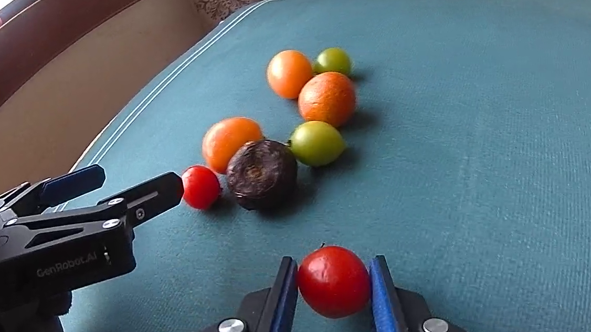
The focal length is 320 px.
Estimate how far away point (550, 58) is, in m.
0.22
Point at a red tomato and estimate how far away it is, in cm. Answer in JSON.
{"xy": [335, 286], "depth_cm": 11.2}
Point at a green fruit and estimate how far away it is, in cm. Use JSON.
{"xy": [317, 143], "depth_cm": 18.4}
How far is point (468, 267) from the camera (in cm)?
13.3
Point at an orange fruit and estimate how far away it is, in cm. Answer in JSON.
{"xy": [230, 134], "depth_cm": 19.5}
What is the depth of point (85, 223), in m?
0.10
